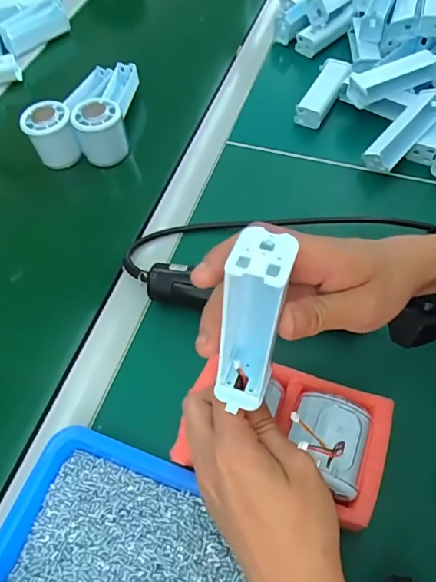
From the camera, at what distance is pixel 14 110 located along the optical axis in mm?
705

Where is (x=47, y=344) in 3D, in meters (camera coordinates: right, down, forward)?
(-0.396, 0.124, 1.027)

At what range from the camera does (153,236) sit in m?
0.470

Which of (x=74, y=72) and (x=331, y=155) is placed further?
(x=74, y=72)

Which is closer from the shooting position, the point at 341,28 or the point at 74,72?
the point at 341,28

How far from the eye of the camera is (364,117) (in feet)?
1.845

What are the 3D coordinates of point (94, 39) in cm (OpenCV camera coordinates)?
(-47.4, -96.1, 169.5)

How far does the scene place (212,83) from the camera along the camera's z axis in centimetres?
206.2

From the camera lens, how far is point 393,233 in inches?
17.21

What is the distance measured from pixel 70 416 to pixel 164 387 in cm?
8.6

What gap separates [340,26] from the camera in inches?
24.96

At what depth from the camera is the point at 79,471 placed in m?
0.349

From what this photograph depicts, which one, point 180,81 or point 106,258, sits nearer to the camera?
point 106,258

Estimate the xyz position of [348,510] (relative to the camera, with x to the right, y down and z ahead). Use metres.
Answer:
(0.087, 0.148, 0.297)

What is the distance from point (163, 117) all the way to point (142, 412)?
1982 mm

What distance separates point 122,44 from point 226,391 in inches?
74.50

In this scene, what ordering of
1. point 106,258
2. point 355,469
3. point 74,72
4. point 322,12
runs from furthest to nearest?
point 106,258
point 74,72
point 322,12
point 355,469

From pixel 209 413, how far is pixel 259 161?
0.369 m

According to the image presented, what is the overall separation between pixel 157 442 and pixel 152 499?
6.1 centimetres

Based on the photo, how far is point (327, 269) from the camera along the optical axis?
0.728 feet

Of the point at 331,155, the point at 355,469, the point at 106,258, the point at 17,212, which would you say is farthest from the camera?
the point at 106,258

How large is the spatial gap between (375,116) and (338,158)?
9.0cm

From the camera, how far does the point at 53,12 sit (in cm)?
69.5
